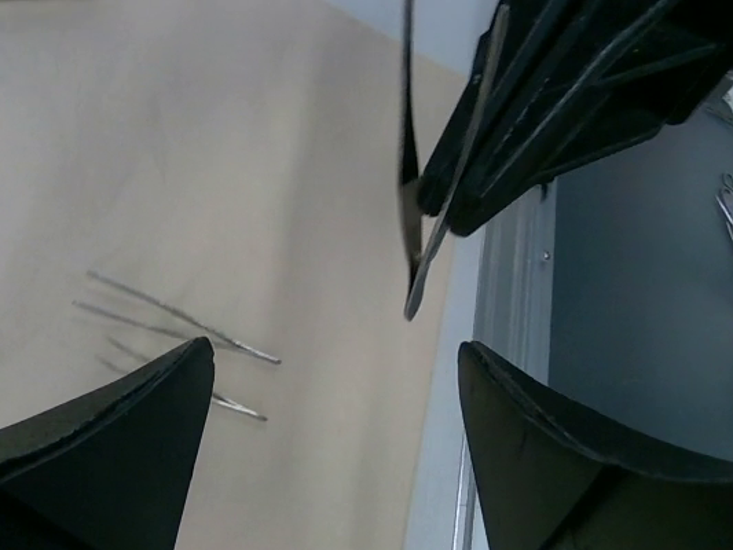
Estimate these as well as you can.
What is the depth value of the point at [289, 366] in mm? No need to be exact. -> 390 millimetres
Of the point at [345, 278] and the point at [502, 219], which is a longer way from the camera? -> the point at [502, 219]
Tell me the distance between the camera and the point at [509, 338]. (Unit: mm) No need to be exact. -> 500 millimetres
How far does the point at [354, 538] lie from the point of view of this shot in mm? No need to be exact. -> 378 millimetres
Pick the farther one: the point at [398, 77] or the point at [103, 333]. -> the point at [398, 77]
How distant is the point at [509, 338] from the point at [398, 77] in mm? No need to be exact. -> 265 millimetres
